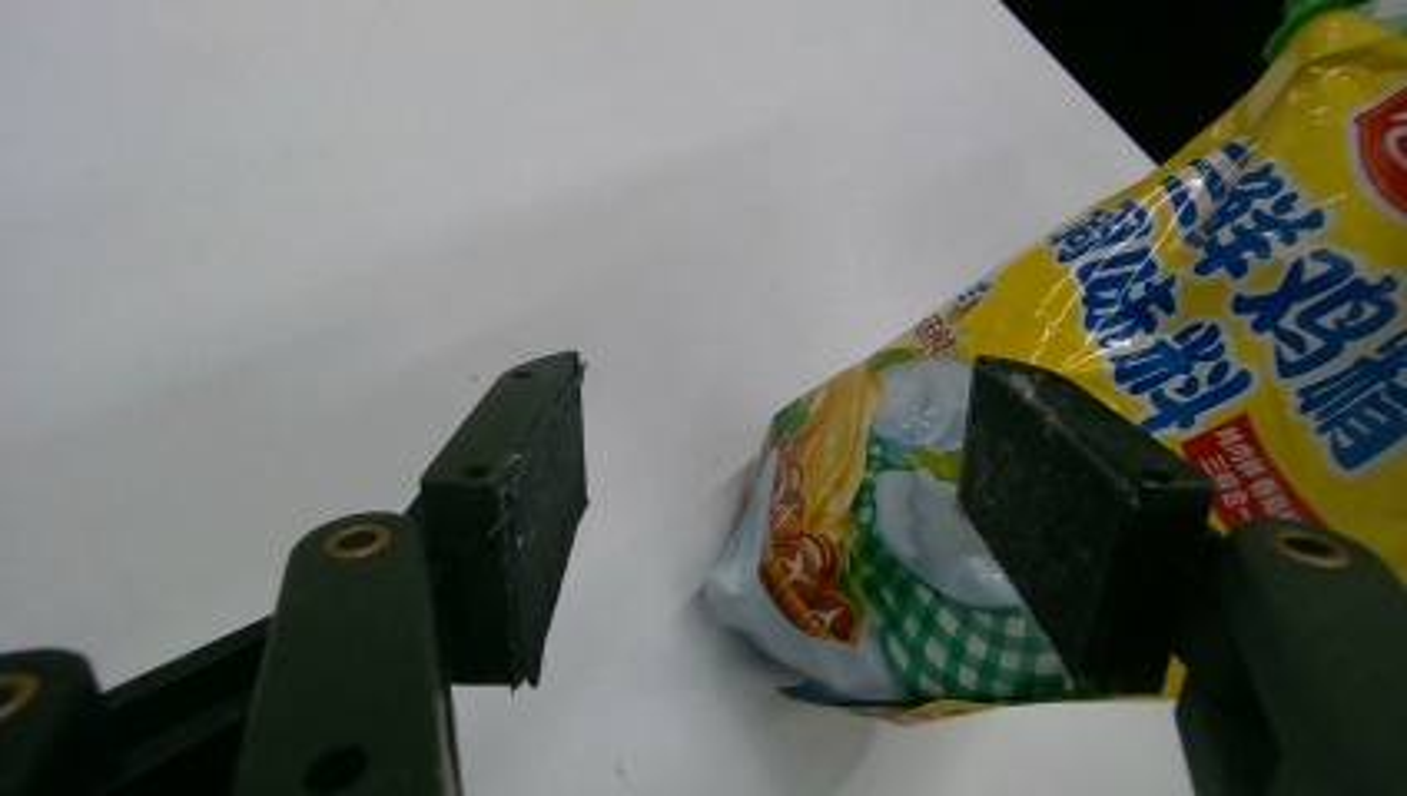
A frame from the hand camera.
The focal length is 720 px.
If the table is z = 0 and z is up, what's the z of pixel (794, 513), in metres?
It's 0.044 meters up.
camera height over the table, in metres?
It's 0.186 meters up.
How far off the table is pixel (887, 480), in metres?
Its height is 0.067 meters.
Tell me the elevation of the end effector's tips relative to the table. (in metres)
I'd estimate 0.103 meters.
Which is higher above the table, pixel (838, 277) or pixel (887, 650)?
It's pixel (887, 650).
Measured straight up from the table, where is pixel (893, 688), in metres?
It's 0.049 meters up.
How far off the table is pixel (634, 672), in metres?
Its height is 0.000 meters.
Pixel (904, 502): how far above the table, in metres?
Its height is 0.069 meters.
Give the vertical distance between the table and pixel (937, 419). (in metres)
It's 0.079 meters up.
